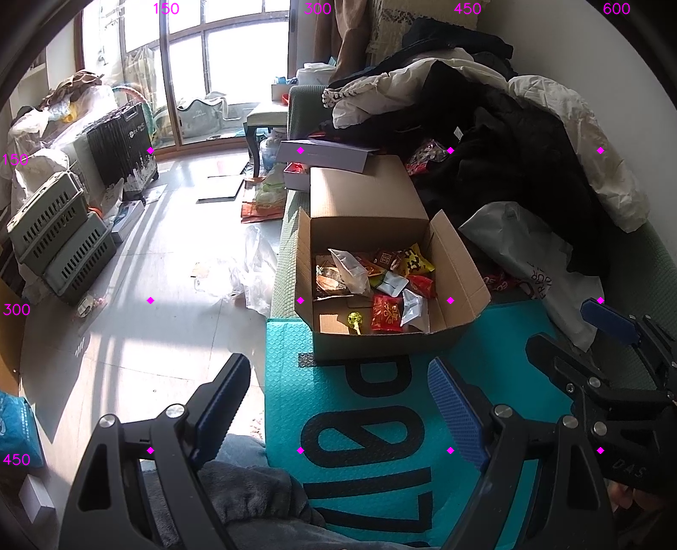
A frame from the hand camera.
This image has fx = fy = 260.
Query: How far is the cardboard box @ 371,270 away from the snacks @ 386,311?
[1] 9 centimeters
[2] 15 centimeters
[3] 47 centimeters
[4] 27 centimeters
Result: 1
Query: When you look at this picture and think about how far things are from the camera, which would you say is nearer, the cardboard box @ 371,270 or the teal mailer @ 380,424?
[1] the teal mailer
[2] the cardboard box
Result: 1
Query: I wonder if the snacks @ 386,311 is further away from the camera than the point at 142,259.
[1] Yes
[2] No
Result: 2
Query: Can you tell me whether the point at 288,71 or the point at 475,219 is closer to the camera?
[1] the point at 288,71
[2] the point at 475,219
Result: 2
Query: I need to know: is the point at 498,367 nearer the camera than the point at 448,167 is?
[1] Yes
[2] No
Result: 1
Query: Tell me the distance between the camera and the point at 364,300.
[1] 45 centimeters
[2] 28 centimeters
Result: 1
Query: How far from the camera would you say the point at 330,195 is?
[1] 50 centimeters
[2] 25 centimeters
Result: 1
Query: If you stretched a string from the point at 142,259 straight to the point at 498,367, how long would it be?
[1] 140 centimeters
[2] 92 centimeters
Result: 1
